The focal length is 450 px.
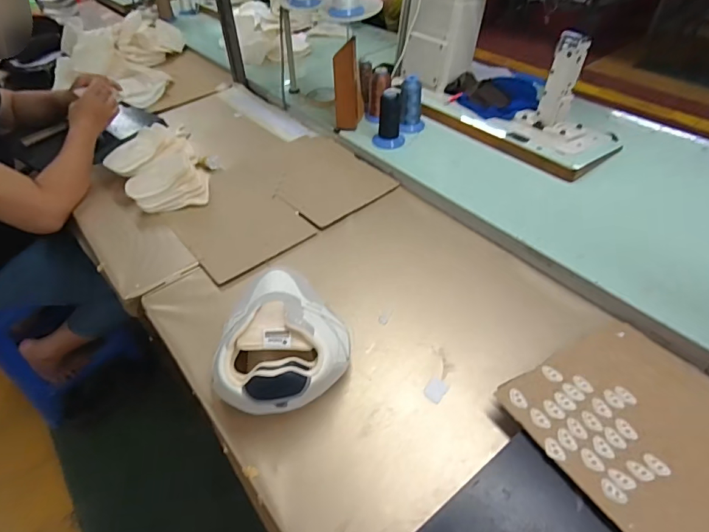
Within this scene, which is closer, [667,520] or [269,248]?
[667,520]

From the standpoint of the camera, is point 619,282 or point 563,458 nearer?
point 563,458

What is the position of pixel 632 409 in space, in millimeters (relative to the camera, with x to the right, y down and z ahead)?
(325, 168, 531)

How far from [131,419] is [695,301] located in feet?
4.314

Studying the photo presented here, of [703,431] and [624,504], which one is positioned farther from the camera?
[703,431]

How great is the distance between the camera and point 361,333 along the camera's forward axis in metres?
0.653

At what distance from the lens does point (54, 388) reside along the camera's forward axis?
125.2 cm

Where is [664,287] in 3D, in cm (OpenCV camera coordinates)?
(44.4, 3.0, 65.2)

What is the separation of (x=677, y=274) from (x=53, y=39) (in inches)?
65.48

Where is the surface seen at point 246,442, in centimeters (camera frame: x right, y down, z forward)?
(-13.3, 21.7, 54.5)

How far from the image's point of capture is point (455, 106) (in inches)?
39.50

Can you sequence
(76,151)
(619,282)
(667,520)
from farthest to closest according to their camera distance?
(76,151) → (619,282) → (667,520)

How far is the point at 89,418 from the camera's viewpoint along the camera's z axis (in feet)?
4.106

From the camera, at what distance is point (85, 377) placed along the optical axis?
1289 millimetres

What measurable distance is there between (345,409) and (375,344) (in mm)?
105

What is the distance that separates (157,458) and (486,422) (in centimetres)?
99.6

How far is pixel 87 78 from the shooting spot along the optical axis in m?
1.009

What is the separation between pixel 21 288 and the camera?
1071 mm

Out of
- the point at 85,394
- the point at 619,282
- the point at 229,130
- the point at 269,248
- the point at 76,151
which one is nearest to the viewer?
the point at 619,282

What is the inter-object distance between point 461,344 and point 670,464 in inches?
10.18

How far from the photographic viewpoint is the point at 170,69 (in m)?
1.361

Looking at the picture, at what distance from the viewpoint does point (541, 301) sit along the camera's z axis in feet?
2.213

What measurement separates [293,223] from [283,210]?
0.040m
